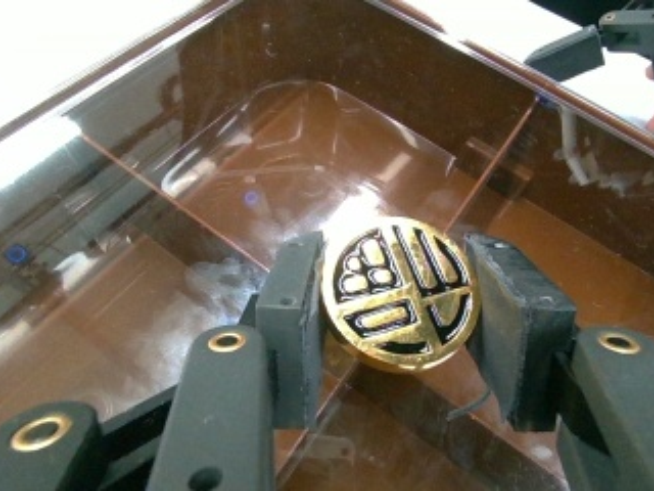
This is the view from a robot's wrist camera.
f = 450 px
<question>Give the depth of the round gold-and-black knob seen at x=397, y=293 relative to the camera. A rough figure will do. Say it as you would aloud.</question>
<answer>ninety-one millimetres</answer>
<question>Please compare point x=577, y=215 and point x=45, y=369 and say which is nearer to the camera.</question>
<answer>point x=45, y=369</answer>
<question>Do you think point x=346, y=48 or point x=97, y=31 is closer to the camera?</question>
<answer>point x=346, y=48</answer>
